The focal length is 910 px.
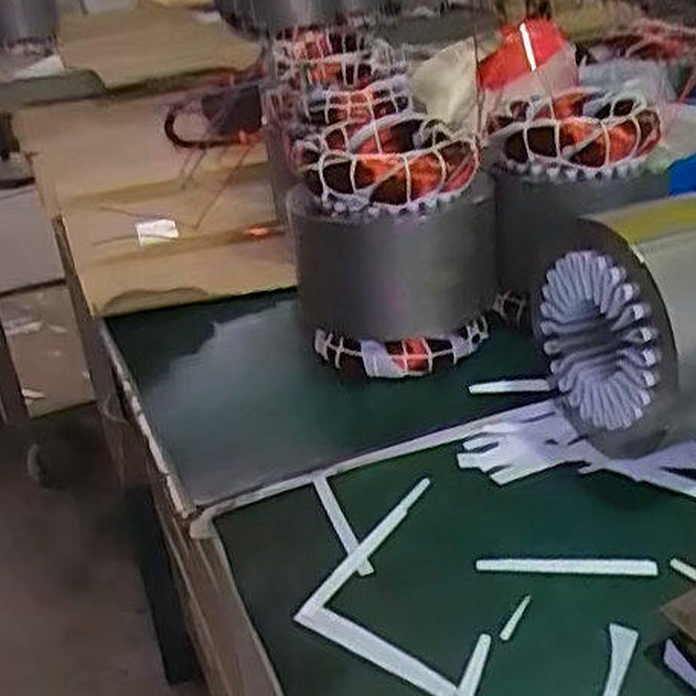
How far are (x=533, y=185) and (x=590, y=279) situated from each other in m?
0.161

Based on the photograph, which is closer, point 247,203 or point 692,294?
point 692,294

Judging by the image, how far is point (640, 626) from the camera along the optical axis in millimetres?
456

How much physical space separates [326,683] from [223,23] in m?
2.076

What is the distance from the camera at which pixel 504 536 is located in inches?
20.57

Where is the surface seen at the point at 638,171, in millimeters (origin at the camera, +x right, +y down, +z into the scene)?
(225, -137, 697)

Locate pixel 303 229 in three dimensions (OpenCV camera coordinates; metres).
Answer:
(-0.031, -0.084, 0.645)

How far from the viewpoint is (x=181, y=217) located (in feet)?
3.845

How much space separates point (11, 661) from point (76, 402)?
0.542 meters

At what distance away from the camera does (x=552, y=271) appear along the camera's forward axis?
0.591m

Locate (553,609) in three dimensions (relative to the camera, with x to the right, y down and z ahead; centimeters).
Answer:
(10.9, 13.8, 47.4)

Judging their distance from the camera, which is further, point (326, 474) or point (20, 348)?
point (20, 348)

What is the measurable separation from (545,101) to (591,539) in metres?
0.400

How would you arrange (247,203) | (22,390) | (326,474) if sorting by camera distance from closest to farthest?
1. (326,474)
2. (247,203)
3. (22,390)

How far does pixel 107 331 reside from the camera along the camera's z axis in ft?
2.708

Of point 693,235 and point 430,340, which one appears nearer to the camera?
point 693,235

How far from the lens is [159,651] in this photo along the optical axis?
4.835 ft

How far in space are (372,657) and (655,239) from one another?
0.905 feet

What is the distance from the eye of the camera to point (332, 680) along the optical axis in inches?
17.76

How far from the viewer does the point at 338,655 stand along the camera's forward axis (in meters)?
0.463

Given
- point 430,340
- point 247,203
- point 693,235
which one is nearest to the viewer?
point 693,235

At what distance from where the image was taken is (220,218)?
101.2 cm
